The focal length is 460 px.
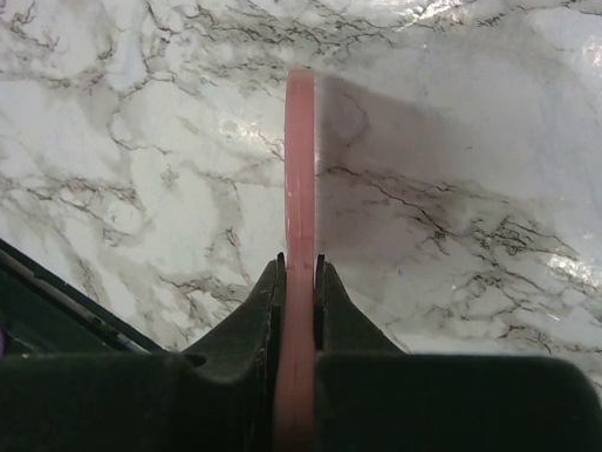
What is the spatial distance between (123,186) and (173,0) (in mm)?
138

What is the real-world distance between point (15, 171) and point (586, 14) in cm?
42.6

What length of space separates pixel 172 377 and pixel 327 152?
23.2cm

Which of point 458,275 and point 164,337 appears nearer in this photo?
point 458,275

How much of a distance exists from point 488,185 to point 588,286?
69 millimetres

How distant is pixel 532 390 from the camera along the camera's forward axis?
0.101ft

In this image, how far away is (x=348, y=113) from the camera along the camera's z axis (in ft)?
0.819

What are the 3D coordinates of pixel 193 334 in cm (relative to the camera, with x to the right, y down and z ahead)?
(-8.1, 8.2, 35.6)

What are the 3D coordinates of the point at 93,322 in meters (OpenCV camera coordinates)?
(-0.183, 0.085, 0.415)

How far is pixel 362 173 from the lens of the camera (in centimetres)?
25.6

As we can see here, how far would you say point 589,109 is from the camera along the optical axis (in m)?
0.197

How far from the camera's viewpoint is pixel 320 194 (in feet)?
0.890

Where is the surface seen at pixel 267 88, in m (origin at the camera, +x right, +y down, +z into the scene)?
(-0.019, -0.081, 0.268)

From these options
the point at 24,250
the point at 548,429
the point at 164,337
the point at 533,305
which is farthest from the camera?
the point at 24,250

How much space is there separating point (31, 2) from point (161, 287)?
22.8 centimetres

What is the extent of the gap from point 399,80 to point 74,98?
245 mm

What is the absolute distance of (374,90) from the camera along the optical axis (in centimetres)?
24.0

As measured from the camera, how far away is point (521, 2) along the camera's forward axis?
19.7cm

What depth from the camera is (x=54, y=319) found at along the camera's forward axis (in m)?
0.437

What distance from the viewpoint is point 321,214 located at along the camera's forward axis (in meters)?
0.275

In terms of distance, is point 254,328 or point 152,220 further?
point 152,220

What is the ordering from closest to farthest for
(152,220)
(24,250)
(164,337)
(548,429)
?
(548,429), (152,220), (164,337), (24,250)

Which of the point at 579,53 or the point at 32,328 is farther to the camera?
the point at 32,328
